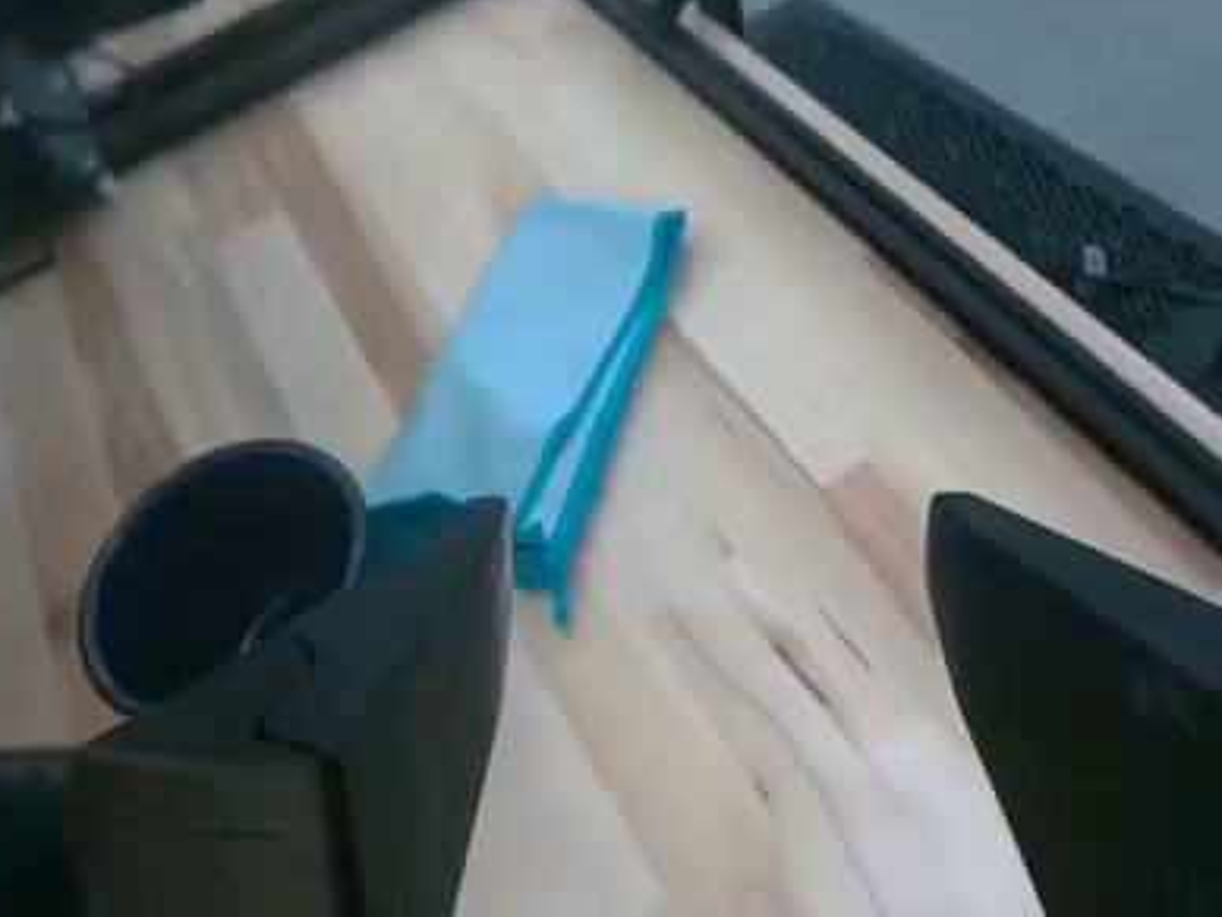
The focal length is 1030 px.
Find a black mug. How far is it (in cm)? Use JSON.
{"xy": [234, 543], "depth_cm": 38.2}
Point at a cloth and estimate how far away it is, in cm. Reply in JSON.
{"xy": [508, 430], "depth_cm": 44.1}
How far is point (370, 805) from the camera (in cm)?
6.4
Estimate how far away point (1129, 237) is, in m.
0.792
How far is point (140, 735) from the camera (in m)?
0.060
